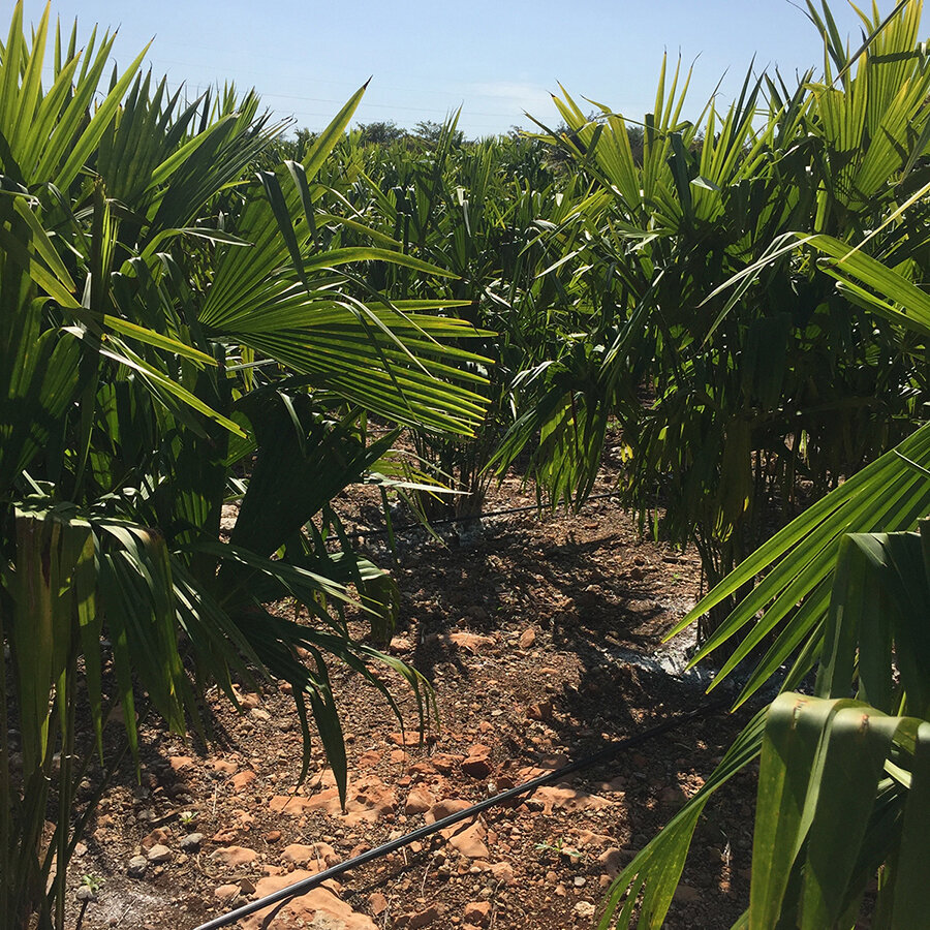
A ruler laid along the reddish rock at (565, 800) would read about 0.27 m.
